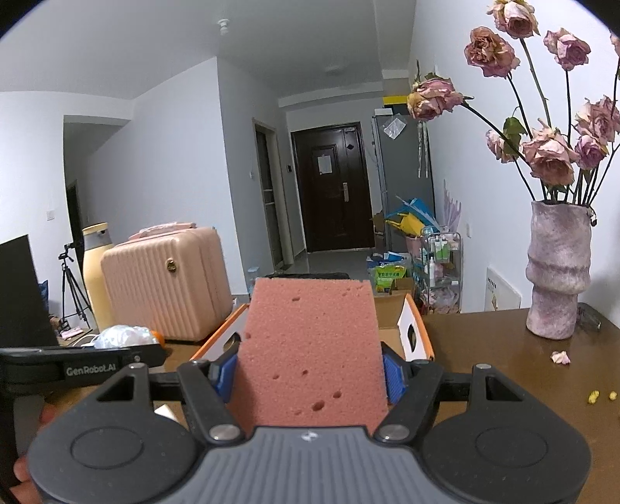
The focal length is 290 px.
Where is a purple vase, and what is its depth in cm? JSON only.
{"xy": [558, 266], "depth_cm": 33.6}
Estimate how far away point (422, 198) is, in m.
2.722
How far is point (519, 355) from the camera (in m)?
0.371
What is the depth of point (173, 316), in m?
0.561
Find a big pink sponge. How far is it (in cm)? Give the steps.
Pixel: (310, 363)
Endpoints: (238, 356), (381, 355)
Apparent size = √((381 − 238)² + (356 − 355)²) = 143 px
Actual size ≈ 6.1 cm
Distance from the camera = focal length × actual size ÷ apparent size = 290 × 6.1 ÷ 143 = 12.4 cm
